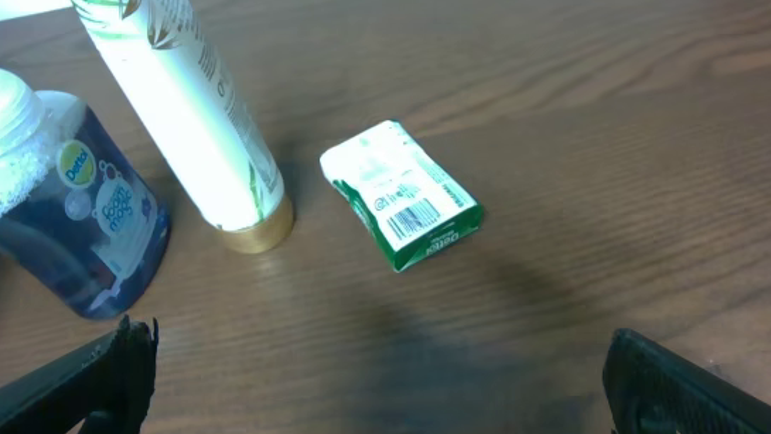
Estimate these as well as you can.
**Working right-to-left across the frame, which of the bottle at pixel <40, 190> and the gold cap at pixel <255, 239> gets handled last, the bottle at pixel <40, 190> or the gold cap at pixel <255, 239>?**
the bottle

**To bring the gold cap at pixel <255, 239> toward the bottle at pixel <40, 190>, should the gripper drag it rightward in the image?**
no

